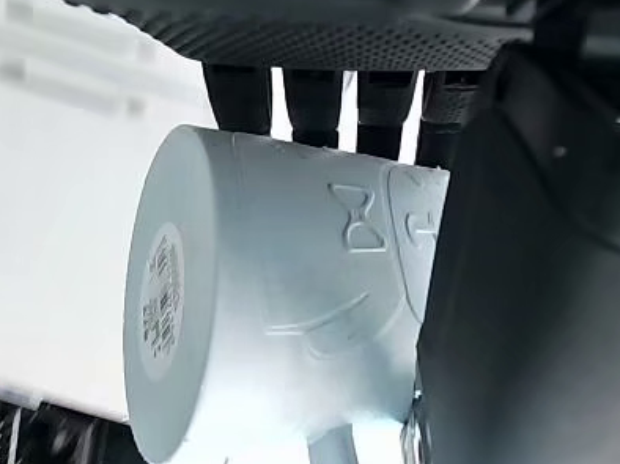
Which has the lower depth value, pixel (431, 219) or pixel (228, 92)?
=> pixel (431, 219)
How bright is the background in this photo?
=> The background is very bright and looks washed out, while the gripper parts are dark.
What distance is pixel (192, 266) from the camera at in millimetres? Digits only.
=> 95
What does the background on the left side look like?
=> It is mostly a plain, bright white area, with something dark in the bottom corner.
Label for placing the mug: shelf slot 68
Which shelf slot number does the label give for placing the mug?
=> Slot 68
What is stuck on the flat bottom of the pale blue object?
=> A round white sticker with a barcode
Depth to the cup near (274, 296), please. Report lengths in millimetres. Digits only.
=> 89
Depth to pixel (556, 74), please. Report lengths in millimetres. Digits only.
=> 45
